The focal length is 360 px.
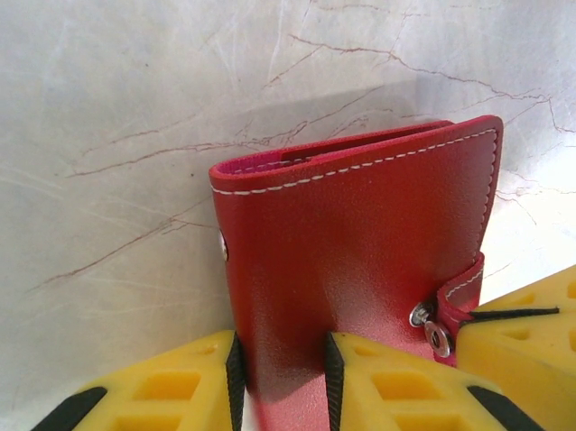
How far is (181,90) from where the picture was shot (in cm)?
6.7

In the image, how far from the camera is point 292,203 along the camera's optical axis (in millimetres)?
68

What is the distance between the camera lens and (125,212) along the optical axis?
0.229 ft

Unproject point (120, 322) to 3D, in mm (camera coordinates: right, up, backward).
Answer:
(-37, -24, -77)

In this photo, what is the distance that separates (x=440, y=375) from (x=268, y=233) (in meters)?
0.042

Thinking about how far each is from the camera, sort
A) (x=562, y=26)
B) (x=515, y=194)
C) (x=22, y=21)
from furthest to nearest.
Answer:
(x=515, y=194) → (x=562, y=26) → (x=22, y=21)

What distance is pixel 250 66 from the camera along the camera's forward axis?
0.235 ft

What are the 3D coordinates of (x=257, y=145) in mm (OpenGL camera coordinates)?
(-7, 15, -78)

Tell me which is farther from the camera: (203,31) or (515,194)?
(515,194)

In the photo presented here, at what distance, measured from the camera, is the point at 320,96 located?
8.1 cm

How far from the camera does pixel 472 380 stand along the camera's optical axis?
0.210 feet

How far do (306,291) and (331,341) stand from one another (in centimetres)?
1.4

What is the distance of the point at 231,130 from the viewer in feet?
0.244

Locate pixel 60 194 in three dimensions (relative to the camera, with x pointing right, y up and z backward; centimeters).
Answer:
(-4.1, 0.4, -6.3)

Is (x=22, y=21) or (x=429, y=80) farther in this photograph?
(x=429, y=80)

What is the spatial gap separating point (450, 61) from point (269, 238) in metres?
0.073

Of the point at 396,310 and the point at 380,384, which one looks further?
the point at 396,310

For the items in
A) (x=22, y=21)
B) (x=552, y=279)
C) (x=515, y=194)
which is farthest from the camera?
(x=515, y=194)

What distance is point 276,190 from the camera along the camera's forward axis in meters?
0.066

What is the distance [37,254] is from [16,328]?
0.64 inches

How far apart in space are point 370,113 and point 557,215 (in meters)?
0.125

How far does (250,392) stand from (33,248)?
58 millimetres

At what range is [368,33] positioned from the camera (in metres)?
0.082
